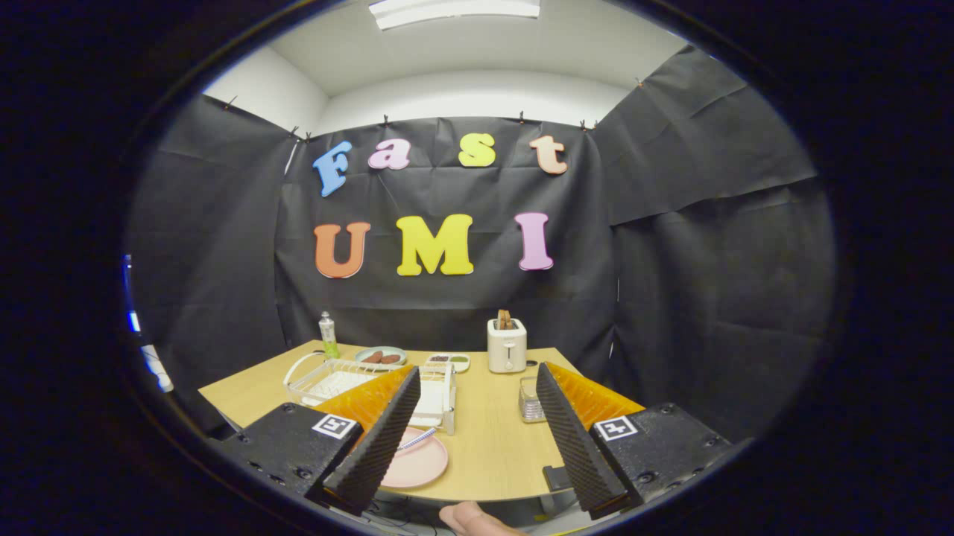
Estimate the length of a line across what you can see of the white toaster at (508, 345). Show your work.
Physical size ≈ 12.0 cm
Opposite edges: (487, 346), (525, 345)
Size in pixels = √((525 − 487)² + (346 − 345)²) = 38 px
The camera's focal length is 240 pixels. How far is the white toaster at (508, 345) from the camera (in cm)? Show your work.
Depth = focal length × physical size ÷ size in pixels = 240 × 12.0 ÷ 38 = 75.8 cm
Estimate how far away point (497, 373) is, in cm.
73.2
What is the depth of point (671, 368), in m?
0.607
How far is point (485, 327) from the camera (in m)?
1.044
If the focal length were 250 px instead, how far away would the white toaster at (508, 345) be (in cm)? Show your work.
Depth = focal length × physical size ÷ size in pixels = 250 × 12.0 ÷ 38 = 78.9 cm
